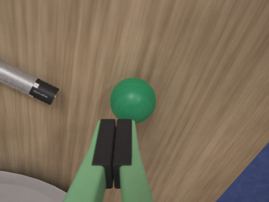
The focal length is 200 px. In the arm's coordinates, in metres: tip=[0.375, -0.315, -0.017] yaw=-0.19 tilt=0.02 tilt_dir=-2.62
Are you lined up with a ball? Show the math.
Ball: pixel (133, 100)
Where the gripper would land: (120, 97)
Offset right in the image: about 0.011 m
Offset up in the image: about 0.000 m
Image right, in the arm's axes = (cos(yaw), sin(yaw)) = (cos(-0.19), sin(-0.19)) = (0.982, -0.189)
Image up, in the arm's axes = (-sin(yaw), cos(yaw)) = (0.189, 0.982)
Move = offset right * image right + offset up * image up = 0.011 * (0.982, -0.189) + 0.000 * (0.189, 0.982) = (0.011, -0.002) m
Target = tip + move = (0.375, -0.315) + (0.011, -0.002) = (0.386, -0.317) m
Distance to move = sqrt(0.011^2 + (-0.002)^2) = 0.011 m
Lined up (within 0.02 m)? 0.011 < 0.02, so yes
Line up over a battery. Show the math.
Battery: pixel (27, 83)
Where the gripper would land: (120, 97)
Offset right in the image: about -0.085 m
Offset up in the image: about 0.002 m
Image right, in the arm's axes = (cos(yaw), sin(yaw)) = (cos(-0.19), sin(-0.19)) = (0.982, -0.189)
Image up, in the arm's axes = (-sin(yaw), cos(yaw)) = (0.189, 0.982)
Move = offset right * image right + offset up * image up = -0.085 * (0.982, -0.189) + 0.002 * (0.189, 0.982) = (-0.083, 0.018) m
Target = tip + move = (0.375, -0.315) + (-0.083, 0.018) = (0.292, -0.297) m
Distance to move = sqrt((-0.083)^2 + 0.018^2) = 0.085 m
Lined up already (within 0.02 m)? 0.085 >= 0.02, so no
